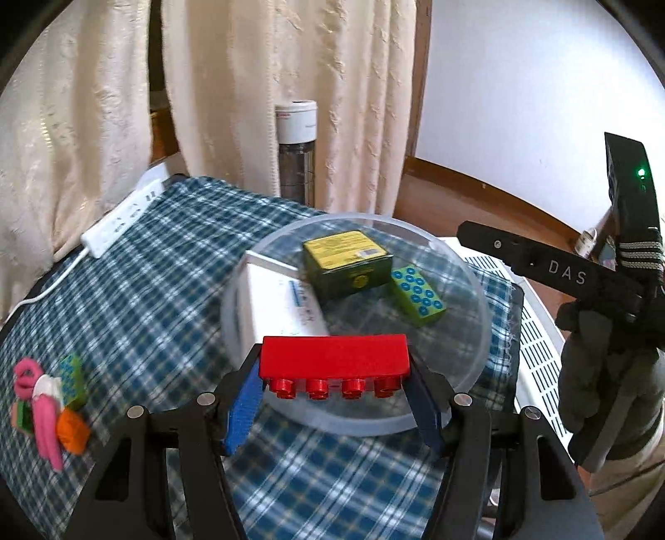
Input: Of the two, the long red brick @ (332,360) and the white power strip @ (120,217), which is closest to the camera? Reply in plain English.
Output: Between the long red brick @ (332,360) and the white power strip @ (120,217), the one more in the foreground is the long red brick.
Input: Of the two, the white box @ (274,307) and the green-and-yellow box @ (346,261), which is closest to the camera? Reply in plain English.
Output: Between the white box @ (274,307) and the green-and-yellow box @ (346,261), the one more in the foreground is the white box.
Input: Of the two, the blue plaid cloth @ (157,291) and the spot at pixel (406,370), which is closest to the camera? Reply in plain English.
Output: Between the blue plaid cloth @ (157,291) and the spot at pixel (406,370), the one more in the foreground is the spot at pixel (406,370).
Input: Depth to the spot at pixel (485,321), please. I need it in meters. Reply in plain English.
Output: The spot at pixel (485,321) has a depth from the camera of 0.186 meters.
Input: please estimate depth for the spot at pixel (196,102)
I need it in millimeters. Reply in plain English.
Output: The camera is separated from the spot at pixel (196,102) by 386 millimeters.
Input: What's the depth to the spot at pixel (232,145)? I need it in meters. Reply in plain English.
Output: The spot at pixel (232,145) sits 0.464 meters from the camera.
